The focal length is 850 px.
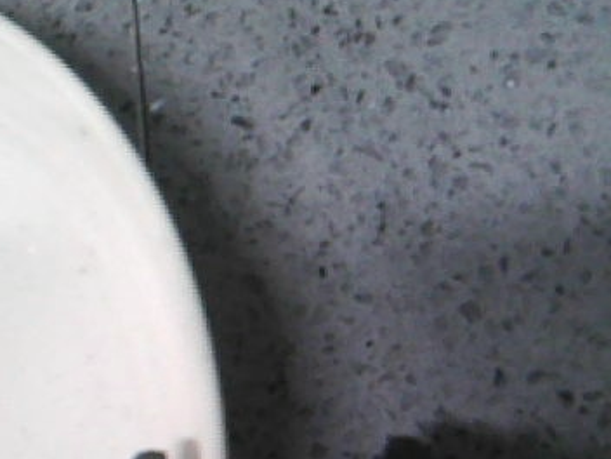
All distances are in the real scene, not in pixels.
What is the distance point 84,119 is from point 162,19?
0.043 m

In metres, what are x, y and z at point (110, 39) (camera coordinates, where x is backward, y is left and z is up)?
(-0.170, 0.038, 0.037)

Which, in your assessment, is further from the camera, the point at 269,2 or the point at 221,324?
the point at 269,2

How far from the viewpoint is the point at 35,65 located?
5.39 inches

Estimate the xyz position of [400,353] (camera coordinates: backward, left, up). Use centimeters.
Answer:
(-13.4, -1.5, -1.9)

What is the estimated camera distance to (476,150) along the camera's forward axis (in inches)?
5.64

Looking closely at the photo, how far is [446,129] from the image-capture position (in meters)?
0.146

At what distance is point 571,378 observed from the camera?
12.7 centimetres

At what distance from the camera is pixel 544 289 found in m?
0.132

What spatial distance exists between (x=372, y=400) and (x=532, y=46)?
66mm

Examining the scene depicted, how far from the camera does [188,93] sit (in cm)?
16.1

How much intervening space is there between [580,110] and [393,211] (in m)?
0.034

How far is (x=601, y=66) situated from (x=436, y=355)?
0.180 ft

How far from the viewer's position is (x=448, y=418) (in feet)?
0.421

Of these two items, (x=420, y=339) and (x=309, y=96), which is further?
(x=309, y=96)

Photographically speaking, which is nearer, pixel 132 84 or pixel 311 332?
pixel 311 332

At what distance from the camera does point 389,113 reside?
15.0 centimetres

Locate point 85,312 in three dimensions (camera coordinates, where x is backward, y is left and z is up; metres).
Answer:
(-0.140, 0.036, -0.014)

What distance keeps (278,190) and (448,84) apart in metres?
0.034

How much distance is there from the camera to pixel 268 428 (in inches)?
5.26

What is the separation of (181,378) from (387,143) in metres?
0.055
